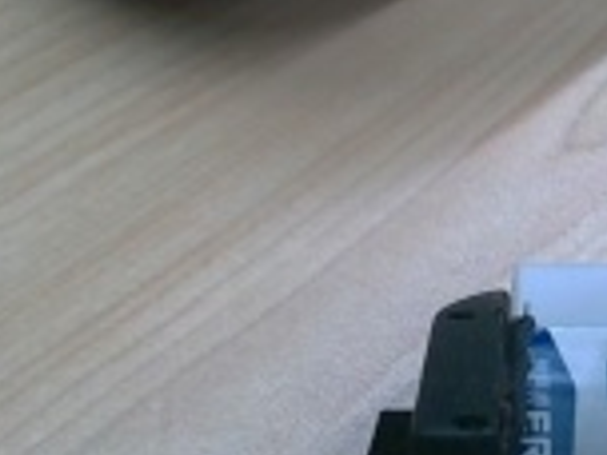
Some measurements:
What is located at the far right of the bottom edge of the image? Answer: A white and blue object with lettering
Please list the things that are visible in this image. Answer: Wood-grain surface, black gripper finger, white and blue lettered object, dark blurry shape
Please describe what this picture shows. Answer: The picture shows a blurry close-up of a light wood-grain surface, with a black gripper finger beside a white and blue lettered object at the lower right and a dark, indistinct shape at the top.
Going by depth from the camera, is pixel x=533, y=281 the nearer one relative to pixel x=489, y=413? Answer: no
